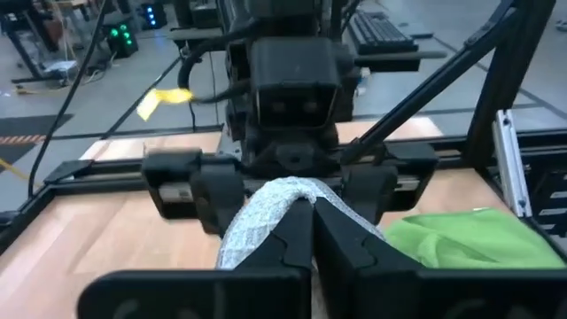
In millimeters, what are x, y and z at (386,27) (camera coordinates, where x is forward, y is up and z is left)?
(828, 392, -293)

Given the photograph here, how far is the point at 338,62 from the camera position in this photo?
16.8 cm

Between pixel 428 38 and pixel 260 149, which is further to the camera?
pixel 428 38

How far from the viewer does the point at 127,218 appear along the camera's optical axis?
440mm

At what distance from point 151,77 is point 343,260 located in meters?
4.055

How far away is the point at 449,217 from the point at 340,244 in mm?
365

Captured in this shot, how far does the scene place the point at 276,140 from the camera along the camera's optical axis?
186 mm

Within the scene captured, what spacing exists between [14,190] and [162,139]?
2062mm

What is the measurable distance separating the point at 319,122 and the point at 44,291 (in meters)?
0.403

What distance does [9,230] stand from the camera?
16.29 inches

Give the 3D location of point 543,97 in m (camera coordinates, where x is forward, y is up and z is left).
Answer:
(2.434, 0.548, -2.211)

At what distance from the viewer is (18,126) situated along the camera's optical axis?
2715 millimetres

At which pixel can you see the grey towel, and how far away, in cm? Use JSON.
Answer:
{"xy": [276, 197], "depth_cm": 10.9}

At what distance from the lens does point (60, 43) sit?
360.0 cm

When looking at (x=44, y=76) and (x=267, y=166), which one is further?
(x=44, y=76)

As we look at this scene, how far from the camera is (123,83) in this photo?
3471mm

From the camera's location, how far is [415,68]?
78.3cm

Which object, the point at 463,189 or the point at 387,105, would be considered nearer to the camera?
the point at 463,189
